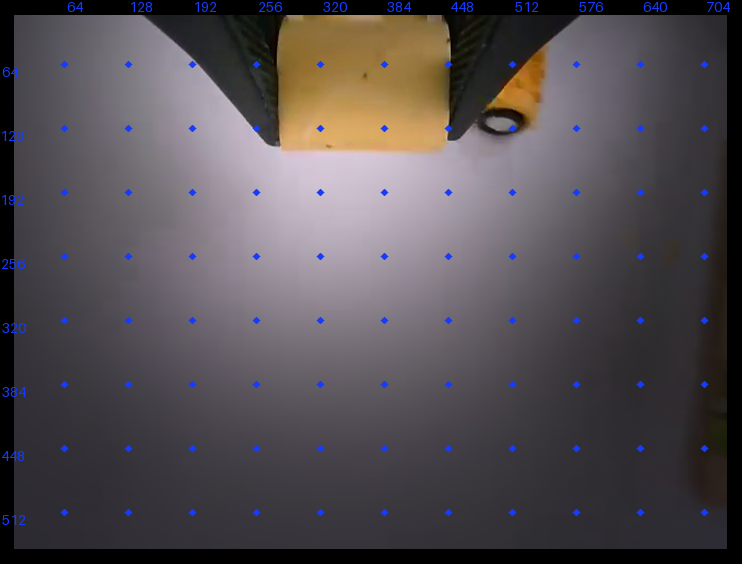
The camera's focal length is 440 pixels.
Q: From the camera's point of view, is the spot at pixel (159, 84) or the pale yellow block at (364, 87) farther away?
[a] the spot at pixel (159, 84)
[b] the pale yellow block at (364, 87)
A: a
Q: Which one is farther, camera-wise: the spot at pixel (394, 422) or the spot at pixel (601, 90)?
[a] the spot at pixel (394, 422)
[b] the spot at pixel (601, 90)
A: b
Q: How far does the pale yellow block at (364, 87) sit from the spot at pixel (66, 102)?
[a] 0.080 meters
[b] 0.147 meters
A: b
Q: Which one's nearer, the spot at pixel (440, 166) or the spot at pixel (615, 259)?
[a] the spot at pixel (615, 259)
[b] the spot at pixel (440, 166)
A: b
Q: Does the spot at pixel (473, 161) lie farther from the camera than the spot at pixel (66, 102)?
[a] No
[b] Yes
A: b
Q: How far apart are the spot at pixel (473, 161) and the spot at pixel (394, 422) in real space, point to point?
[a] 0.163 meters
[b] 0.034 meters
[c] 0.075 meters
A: a
